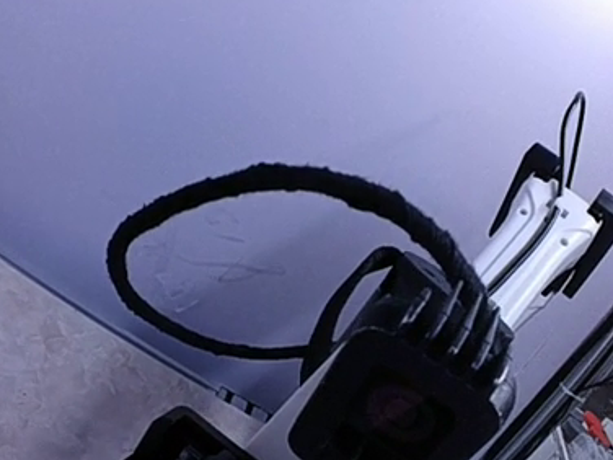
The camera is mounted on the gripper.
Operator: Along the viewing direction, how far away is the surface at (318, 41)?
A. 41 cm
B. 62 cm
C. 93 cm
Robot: B
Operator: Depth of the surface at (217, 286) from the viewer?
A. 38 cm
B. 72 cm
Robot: B
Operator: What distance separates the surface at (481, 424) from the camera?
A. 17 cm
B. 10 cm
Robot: B
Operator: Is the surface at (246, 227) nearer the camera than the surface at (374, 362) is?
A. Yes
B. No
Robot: B
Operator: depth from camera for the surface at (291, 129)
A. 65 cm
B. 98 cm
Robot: A
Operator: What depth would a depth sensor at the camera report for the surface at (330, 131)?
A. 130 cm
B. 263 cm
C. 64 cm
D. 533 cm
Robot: C
